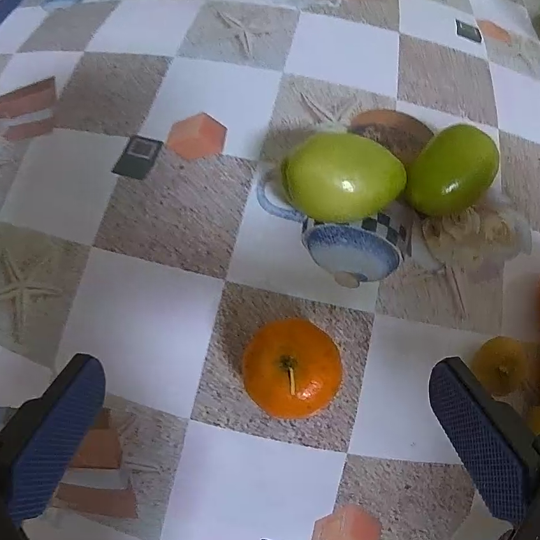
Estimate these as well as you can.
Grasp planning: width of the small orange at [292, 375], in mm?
35 millimetres

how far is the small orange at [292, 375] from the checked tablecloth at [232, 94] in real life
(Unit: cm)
14.8 centimetres

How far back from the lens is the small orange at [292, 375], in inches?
4.9 inches

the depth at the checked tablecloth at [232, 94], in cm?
20.0 centimetres

